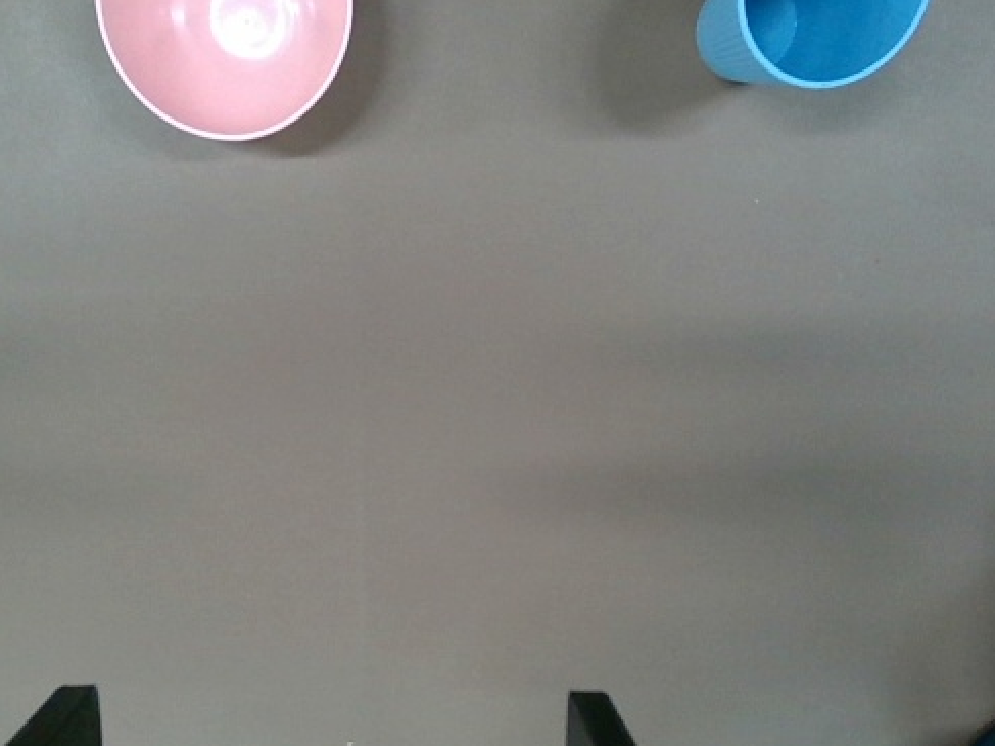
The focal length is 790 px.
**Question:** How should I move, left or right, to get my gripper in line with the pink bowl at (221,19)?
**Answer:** left

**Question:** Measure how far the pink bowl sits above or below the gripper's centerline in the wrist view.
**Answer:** 10.0 inches up

